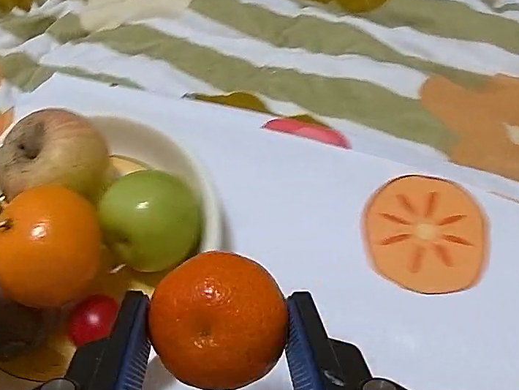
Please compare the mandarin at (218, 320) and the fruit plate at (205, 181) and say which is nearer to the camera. The mandarin is nearer.
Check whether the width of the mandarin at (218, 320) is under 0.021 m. No.
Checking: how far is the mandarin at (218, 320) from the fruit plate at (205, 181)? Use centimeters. Straight line: 14.9 cm.
